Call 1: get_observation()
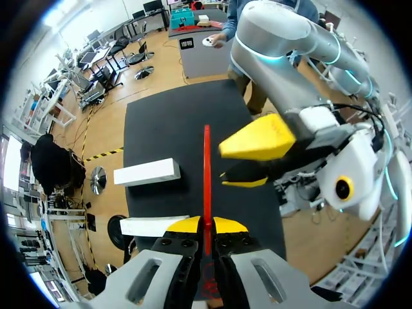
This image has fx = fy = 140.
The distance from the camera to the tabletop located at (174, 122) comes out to 65.5cm.
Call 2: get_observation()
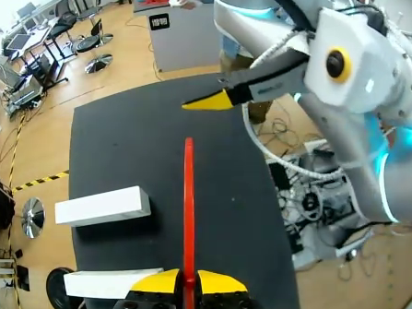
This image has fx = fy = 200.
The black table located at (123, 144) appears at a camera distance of 64.5cm.
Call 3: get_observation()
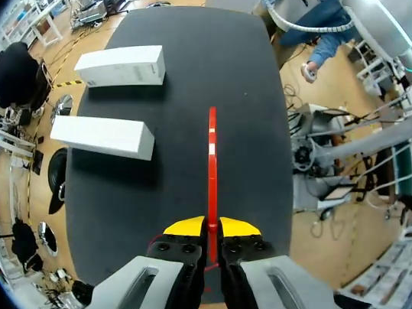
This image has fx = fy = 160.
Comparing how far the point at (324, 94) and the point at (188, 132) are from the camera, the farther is the point at (324, 94).
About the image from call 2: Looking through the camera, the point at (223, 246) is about 51.8cm away.
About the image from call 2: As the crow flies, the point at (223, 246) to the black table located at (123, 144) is 47.5cm.
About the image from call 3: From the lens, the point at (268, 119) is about 45.3cm away.
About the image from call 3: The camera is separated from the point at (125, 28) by 47.9cm.
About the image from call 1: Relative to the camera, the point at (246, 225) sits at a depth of 51.8cm.
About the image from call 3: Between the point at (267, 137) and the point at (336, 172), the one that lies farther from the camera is the point at (336, 172).
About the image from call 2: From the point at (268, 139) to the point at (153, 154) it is 119.1cm.
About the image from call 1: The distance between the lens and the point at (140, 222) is 42.3cm.
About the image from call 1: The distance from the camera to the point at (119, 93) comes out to 175.2cm.
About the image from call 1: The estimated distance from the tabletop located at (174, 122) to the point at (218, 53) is 139.0cm.
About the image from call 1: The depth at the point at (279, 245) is 48.0cm.
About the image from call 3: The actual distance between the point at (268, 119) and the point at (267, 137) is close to 5.7cm.
